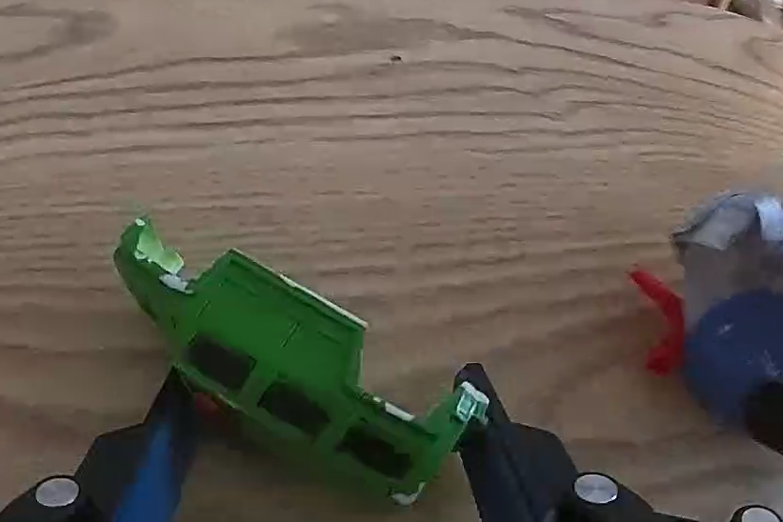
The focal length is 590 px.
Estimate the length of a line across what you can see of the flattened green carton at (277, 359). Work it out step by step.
Real size ≈ 2.7 cm
Endpoints: (241, 422), (316, 293)
Size in pixels = √((316 - 241)² + (422 - 293)²) = 149 px
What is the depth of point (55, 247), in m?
0.145
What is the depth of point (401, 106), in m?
0.183
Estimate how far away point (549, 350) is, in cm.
14.2
